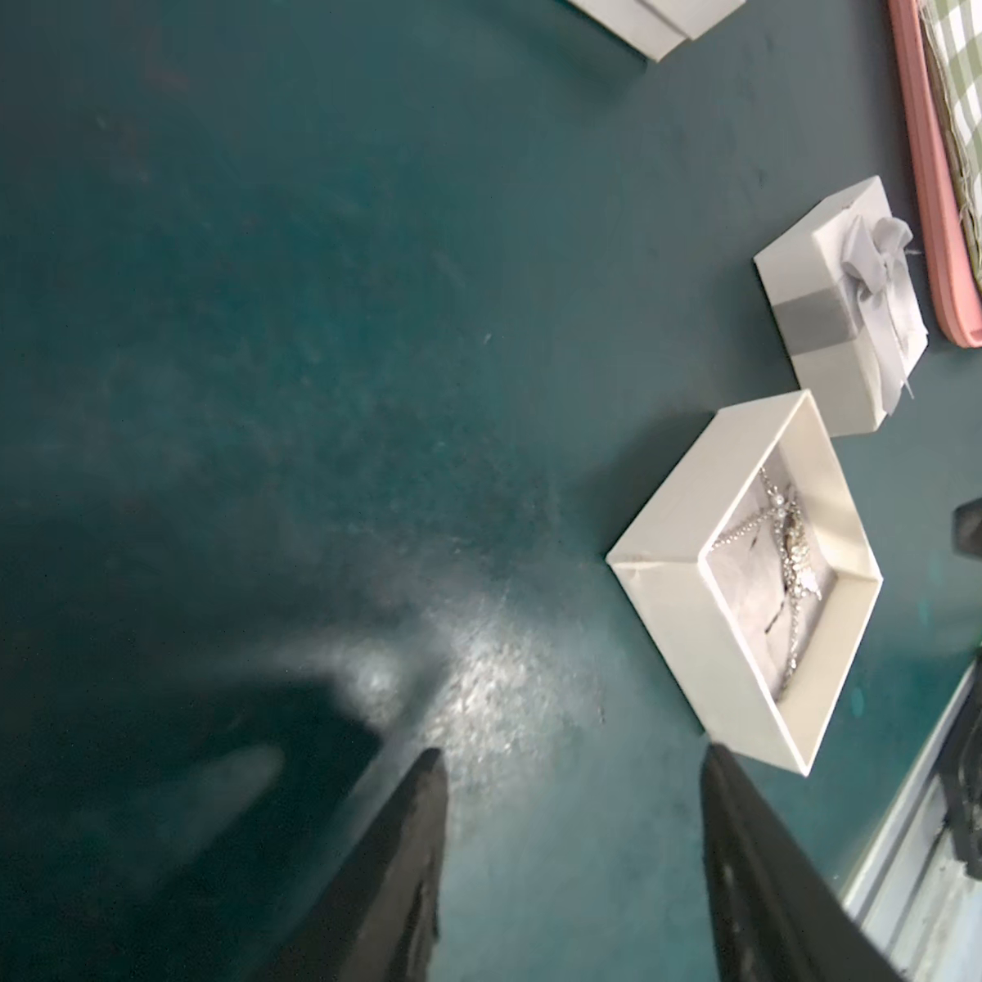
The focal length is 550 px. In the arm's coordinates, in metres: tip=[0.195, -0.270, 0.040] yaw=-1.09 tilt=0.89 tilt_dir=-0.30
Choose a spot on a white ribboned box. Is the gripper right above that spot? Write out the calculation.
White ribboned box: at (769, 727)
Where the gripper would land: (478, 737)
Offset right in the image ≈ 0.074 m
Offset up in the image ≈ -0.007 m
Image right, in the arm's axes = (cos(yaw), sin(yaw)) = (cos(-1.09), sin(-1.09)) = (0.462, -0.887)
Image up, in the arm's axes = (-sin(yaw), cos(yaw)) = (0.887, 0.462)
Move = offset right × image right + offset up × image up = 0.074 × (0.462, -0.887) + (-0.007) × (0.887, 0.462) = (0.028, -0.069) m
New position = tip + move = (0.195, -0.270) + (0.028, -0.069) = (0.223, -0.339) m
Length of the move = √(0.028² + (-0.069)²) = 0.074 m
Lined up (within 0.02 m)? 0.074 ≥ 0.02, so no
